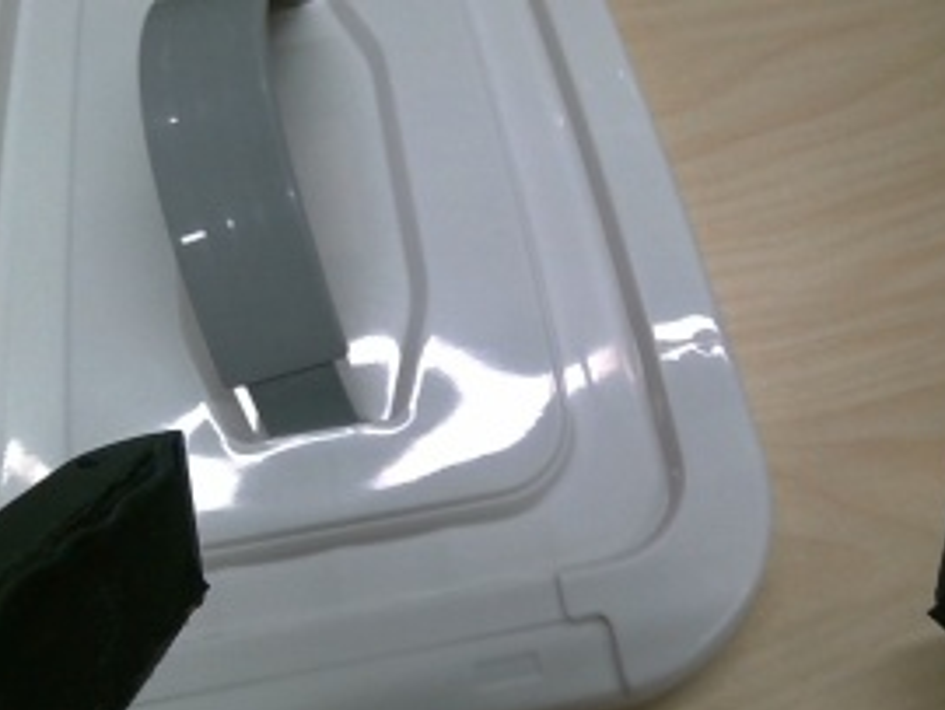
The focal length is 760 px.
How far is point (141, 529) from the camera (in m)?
0.078
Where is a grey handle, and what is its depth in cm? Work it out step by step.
Location: (246, 225)
Endpoints: (170, 232), (300, 202)
Size in the image = √((300 - 170)² + (232 - 202)²) = 133 px
Physical size ≈ 2.3 cm
Depth = focal length × physical size / size in the image = 760 × 2.3 / 133 = 13.1 cm
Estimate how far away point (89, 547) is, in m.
0.070
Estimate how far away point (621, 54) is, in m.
0.189
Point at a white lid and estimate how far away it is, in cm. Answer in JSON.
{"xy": [285, 351], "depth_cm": 13.9}
